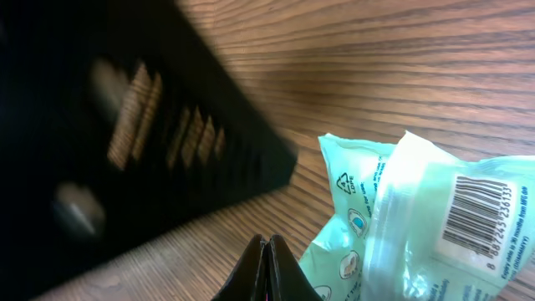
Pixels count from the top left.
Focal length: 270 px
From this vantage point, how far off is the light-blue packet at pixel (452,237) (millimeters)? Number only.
82
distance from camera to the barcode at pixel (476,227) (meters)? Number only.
0.079
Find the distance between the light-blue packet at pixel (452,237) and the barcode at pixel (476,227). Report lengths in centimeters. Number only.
0.7
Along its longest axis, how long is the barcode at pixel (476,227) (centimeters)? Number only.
2.6
